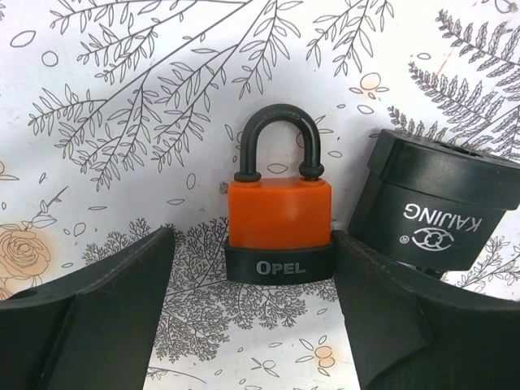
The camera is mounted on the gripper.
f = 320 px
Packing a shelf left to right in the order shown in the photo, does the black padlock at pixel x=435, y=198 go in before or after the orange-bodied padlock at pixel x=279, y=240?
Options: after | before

after

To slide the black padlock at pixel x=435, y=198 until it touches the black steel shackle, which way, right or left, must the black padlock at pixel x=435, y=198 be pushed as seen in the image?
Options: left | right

left

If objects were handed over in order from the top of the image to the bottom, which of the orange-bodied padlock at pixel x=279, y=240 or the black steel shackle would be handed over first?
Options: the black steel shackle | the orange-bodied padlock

the black steel shackle

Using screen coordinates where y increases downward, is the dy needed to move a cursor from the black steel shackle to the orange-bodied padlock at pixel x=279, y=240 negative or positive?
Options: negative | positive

positive

